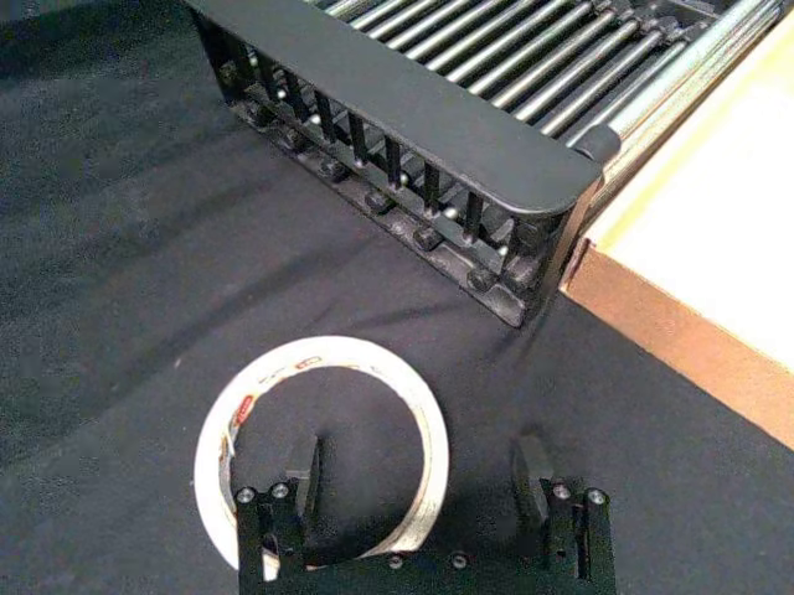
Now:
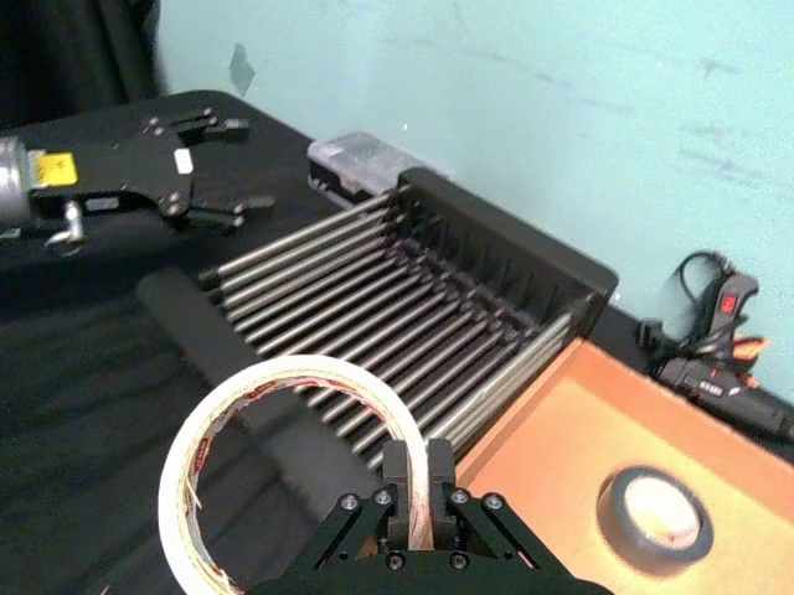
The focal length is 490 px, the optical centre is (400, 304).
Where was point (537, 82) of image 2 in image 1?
out of view
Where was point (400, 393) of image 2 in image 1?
[525, 116]
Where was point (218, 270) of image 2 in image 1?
out of view
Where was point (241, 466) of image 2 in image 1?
[325, 219]
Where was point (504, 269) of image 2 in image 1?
out of view
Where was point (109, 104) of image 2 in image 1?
out of view
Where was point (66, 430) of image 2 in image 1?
[103, 197]
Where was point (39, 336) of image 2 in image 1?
[49, 100]
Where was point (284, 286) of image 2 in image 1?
out of view
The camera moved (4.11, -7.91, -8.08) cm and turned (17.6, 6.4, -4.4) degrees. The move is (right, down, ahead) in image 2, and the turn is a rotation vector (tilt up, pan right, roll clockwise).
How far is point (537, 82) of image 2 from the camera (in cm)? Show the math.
Same point in image 1: out of view, so can't triangulate
Depth by eye ≈ 43.2 cm
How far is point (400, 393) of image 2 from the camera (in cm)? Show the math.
Same point in image 1: (525, 116)
Lens distortion: small
With the camera's turn undone = (525, 116) rotated by (-17.6, -6.4, 4.4) degrees = (469, 284)
Disparity in y = 284 - 393 = -109 px
Pixels from centre = 284 - 304 = -20 px
Depth = (focal length * move down - pixels from centre * move ahead) / disparity = (490 * (-7.91) - (-20) * (-8.08)) / (-109) = (-3875.9 - 161.6) / (-109) = -4037.5 / (-109) = 37.0 cm
